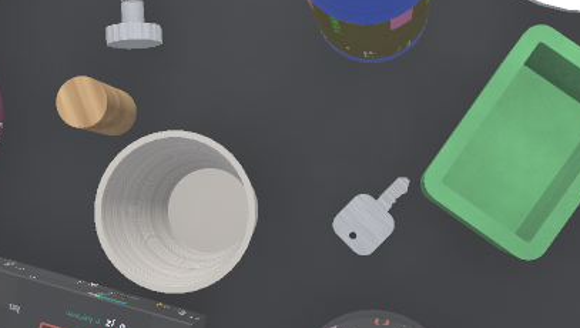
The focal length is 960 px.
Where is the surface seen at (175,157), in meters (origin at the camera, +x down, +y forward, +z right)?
(-0.003, 0.479, -0.056)

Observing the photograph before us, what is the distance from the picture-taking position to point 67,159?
531 millimetres

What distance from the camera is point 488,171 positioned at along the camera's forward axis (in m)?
0.503

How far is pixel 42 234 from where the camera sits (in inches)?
20.90

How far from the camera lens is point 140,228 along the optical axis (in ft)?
1.571

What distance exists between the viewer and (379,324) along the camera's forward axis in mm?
449

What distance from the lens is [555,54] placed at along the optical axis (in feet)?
1.449

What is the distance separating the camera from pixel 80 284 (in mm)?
512

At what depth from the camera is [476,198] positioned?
0.503 meters

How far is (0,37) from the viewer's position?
53.8cm
